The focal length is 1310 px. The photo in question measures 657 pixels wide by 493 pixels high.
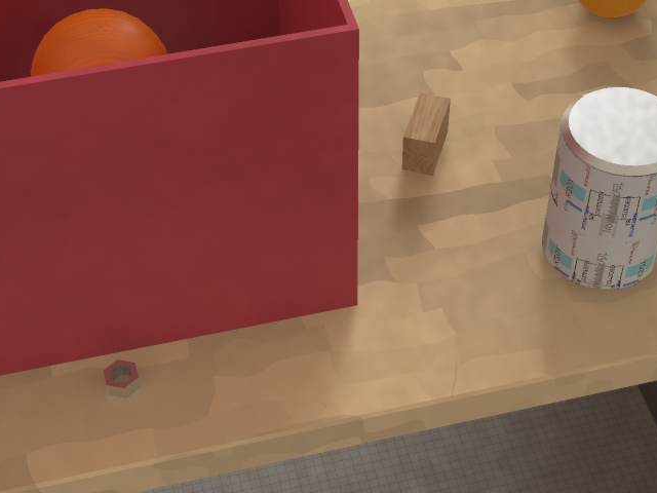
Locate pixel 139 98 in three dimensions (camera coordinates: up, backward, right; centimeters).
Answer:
(7.4, -64.9, -9.4)

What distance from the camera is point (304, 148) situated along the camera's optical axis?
702mm

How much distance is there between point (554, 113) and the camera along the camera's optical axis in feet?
3.041

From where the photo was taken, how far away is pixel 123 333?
0.781 m

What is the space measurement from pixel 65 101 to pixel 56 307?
15.6cm

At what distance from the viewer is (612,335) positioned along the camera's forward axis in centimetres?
79.7

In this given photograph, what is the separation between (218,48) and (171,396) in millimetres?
230

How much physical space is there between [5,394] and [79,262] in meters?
0.106

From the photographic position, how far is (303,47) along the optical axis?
65.0cm

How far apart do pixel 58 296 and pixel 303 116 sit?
180 mm

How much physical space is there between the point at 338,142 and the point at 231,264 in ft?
0.345

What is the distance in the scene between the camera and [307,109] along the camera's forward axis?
2.235 feet

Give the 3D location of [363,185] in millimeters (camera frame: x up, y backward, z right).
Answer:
(41, -883, 24)

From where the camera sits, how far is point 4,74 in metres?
0.863

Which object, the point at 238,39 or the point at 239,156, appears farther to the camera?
the point at 238,39

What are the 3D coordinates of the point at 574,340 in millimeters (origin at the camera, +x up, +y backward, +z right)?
(-57, -795, 150)

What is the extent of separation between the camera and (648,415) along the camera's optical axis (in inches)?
71.54

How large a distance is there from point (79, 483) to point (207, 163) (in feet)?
0.655

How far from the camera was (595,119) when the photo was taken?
763 mm
